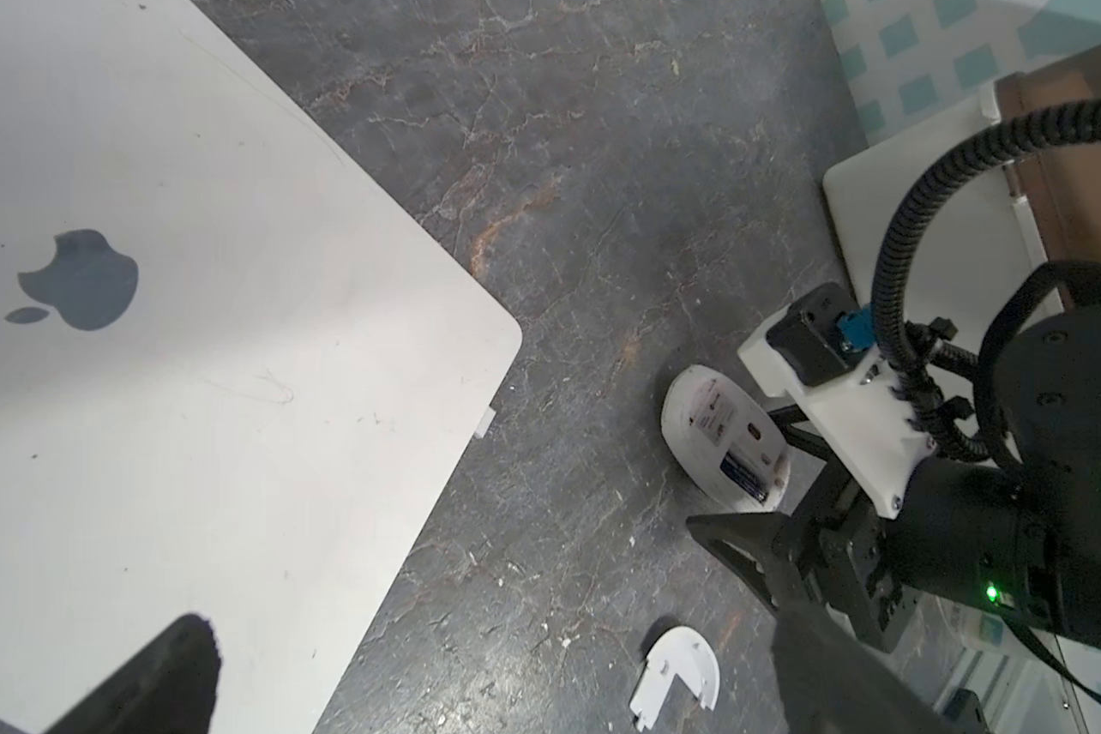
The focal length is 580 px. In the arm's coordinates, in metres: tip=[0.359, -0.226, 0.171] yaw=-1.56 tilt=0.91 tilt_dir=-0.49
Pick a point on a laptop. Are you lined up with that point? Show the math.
Laptop: at (19, 179)
Where the gripper would land if lowered vertically: (286, 570)
Gap right in the picture ≈ -0.101 m
Gap up in the picture ≈ 0.121 m
Picture right, in the arm's axes = (cos(yaw), sin(yaw)) = (cos(-1.56), sin(-1.56)) = (0.011, -1.000)
Picture up, in the arm's axes = (-sin(yaw), cos(yaw)) = (1.000, 0.011)
Move = gap right · picture right + gap up · picture up = -0.101 · (0.011, -1.000) + 0.121 · (1.000, 0.011) = (0.120, 0.102) m
Target = tip + move = (0.359, -0.226) + (0.120, 0.102) = (0.479, -0.124) m
Length of the move = √(0.120² + 0.102²) = 0.157 m
Lined up (within 0.02 m)? 0.157 ≥ 0.02, so no
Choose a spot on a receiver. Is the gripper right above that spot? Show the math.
Receiver: at (487, 421)
Where the gripper would land if lowered vertically: (286, 570)
Gap right in the picture ≈ 0.093 m
Gap up in the picture ≈ 0.060 m
Picture right, in the arm's axes = (cos(yaw), sin(yaw)) = (cos(-1.56), sin(-1.56)) = (0.011, -1.000)
Picture up, in the arm's axes = (-sin(yaw), cos(yaw)) = (1.000, 0.011)
Move = gap right · picture right + gap up · picture up = 0.093 · (0.011, -1.000) + 0.060 · (1.000, 0.011) = (0.061, -0.092) m
Target = tip + move = (0.359, -0.226) + (0.061, -0.092) = (0.420, -0.318) m
Length of the move = √(0.061² + (-0.092)²) = 0.110 m
Lined up (within 0.02 m)? 0.110 ≥ 0.02, so no
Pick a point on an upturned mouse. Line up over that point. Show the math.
Upturned mouse: at (721, 436)
Where the gripper would land if lowered vertically: (286, 570)
Gap right in the picture ≈ 0.246 m
Gap up in the picture ≈ 0.059 m
Picture right, in the arm's axes = (cos(yaw), sin(yaw)) = (cos(-1.56), sin(-1.56)) = (0.011, -1.000)
Picture up, in the arm's axes = (-sin(yaw), cos(yaw)) = (1.000, 0.011)
Move = gap right · picture right + gap up · picture up = 0.246 · (0.011, -1.000) + 0.059 · (1.000, 0.011) = (0.062, -0.245) m
Target = tip + move = (0.359, -0.226) + (0.062, -0.245) = (0.421, -0.471) m
Length of the move = √(0.062² + (-0.245)²) = 0.253 m
Lined up already (within 0.02 m)? 0.253 ≥ 0.02, so no
